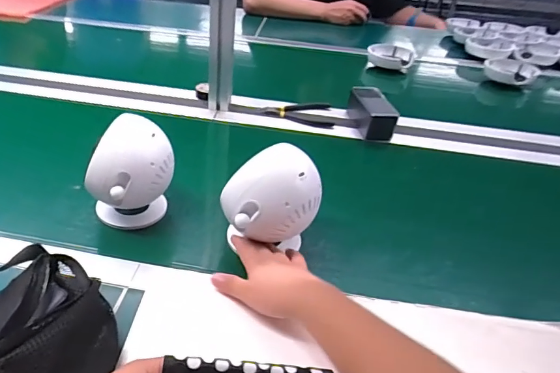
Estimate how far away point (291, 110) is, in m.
0.839
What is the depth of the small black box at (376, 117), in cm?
80.0
